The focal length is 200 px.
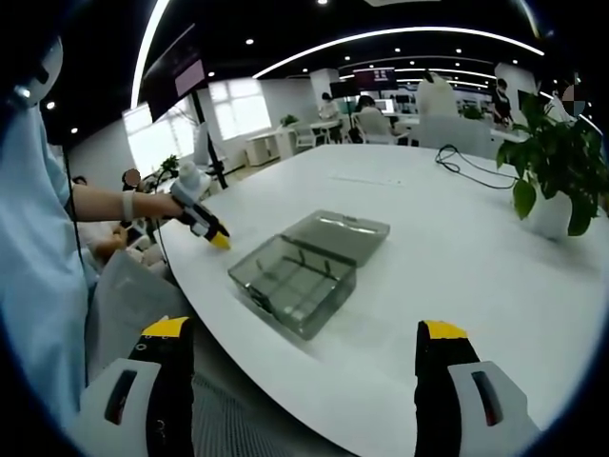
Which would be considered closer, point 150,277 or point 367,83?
point 150,277

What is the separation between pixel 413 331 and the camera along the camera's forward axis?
199 millimetres

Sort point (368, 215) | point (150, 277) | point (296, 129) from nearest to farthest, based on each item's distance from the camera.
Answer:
point (150, 277) < point (368, 215) < point (296, 129)

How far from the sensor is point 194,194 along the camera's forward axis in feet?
1.147

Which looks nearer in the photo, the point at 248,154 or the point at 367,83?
the point at 367,83

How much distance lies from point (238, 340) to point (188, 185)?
288 millimetres

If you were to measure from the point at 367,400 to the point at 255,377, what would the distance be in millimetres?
131

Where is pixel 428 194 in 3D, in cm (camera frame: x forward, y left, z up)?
(46.6, -33.5, 10.7)

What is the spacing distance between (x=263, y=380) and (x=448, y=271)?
0.302 metres

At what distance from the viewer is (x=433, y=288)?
0.240 metres

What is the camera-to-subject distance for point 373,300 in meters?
0.255

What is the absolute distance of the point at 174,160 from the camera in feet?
8.804

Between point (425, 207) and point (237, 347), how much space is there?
47.5 cm

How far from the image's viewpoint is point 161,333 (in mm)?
74

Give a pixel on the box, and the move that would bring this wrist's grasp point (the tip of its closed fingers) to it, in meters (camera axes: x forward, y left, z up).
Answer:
[296, 280], offset (0.193, 0.018, -0.012)

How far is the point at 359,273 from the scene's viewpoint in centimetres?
30.3

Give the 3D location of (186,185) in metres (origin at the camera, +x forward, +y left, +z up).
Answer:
(0.331, 0.226, 0.094)

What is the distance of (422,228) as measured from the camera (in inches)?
14.08
